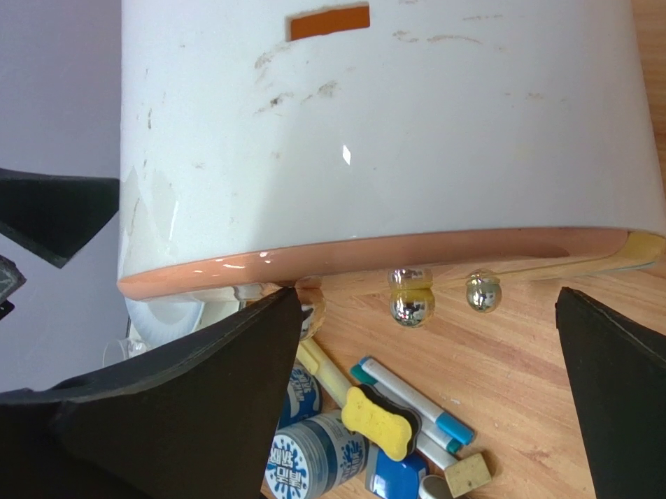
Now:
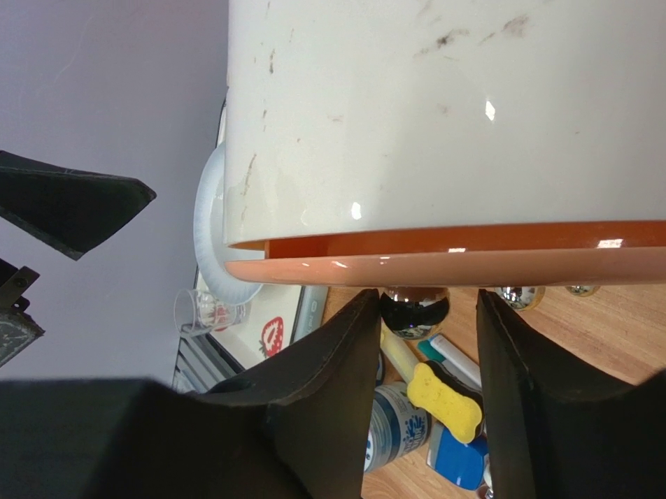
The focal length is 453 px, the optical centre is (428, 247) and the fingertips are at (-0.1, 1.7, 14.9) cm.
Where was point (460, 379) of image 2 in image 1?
[391, 399]
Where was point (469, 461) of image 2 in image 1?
[406, 480]
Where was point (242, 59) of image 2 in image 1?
[128, 117]
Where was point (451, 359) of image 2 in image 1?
[383, 381]
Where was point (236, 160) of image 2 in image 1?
[125, 200]
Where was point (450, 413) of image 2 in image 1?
[382, 433]
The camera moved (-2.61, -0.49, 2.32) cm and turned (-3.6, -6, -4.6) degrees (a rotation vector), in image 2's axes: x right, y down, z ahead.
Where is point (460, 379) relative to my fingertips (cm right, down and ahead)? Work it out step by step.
In image 1: (391, 399)
Lens distortion: small
Without the rotation = (391, 399) rotated by (3.6, 6, 4.6) degrees = (428, 366)
Parallax in x = 428 - 460 = -32 px
Pixels from centre = 428 - 428 = 0 px
Depth = (focal length · move right - pixels from centre · move ahead) / parallax = (453 · (-2.61) - 0 · 2.32) / (-32) = (-1182.33 - 0) / (-32) = -1182.33 / (-32) = 36.9 cm
Right of the camera = (x - centre x) · depth / focal length = (460 - 428) · 36.9 / 453 = 2.6 cm
Down from the camera = (y - centre y) · depth / focal length = (379 - 247) · 36.9 / 453 = 10.8 cm
From the fingertips = (right, down, depth) - fingertips = (2.6, 10.8, 36.9) - (-0.1, 1.7, 14.9) = (2.7, 9.1, 22.0) cm
Would closing now pinch that exact spot? no
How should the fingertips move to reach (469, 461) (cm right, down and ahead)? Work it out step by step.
In image 1: (406, 480)
Lens distortion: small
Without the rotation = (406, 480) rotated by (3.6, 6, 4.6) degrees = (436, 444)
Parallax in x = 436 - 469 = -33 px
Pixels from centre = 436 - 428 = 8 px
Depth = (focal length · move right - pixels from centre · move ahead) / parallax = (453 · (-2.61) - 8 · 2.32) / (-33) = (-1182.33 - 18.56) / (-33) = -1200.89 / (-33) = 36.4 cm
Right of the camera = (x - centre x) · depth / focal length = (469 - 428) · 36.4 / 453 = 3.3 cm
Down from the camera = (y - centre y) · depth / focal length = (461 - 247) · 36.4 / 453 = 17.2 cm
From the fingertips = (right, down, depth) - fingertips = (3.3, 17.2, 36.4) - (-0.1, 1.7, 14.9) = (3.4, 15.5, 21.5) cm
Would closing now pinch that exact spot? no
